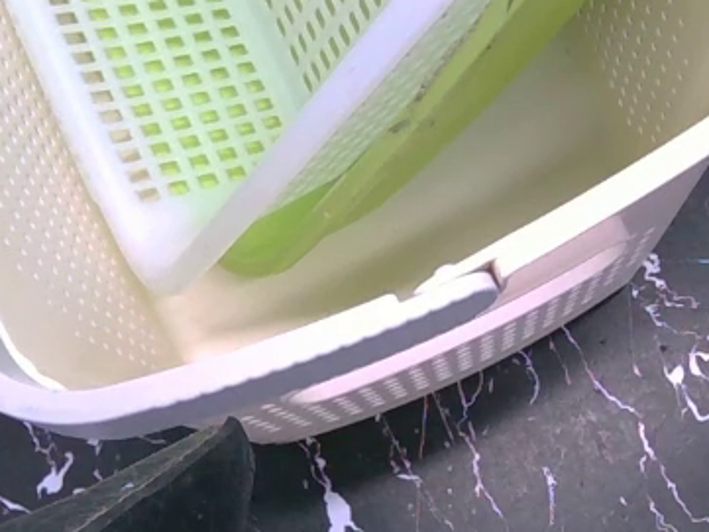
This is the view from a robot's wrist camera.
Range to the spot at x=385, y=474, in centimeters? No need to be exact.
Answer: Around 40 cm.
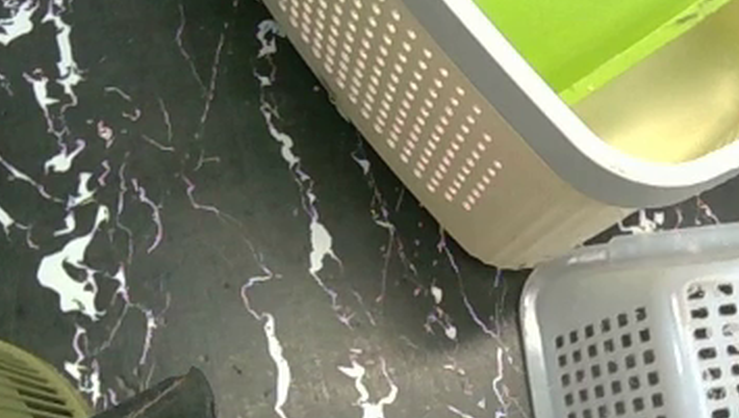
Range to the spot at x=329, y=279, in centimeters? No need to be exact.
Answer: Around 49 cm.
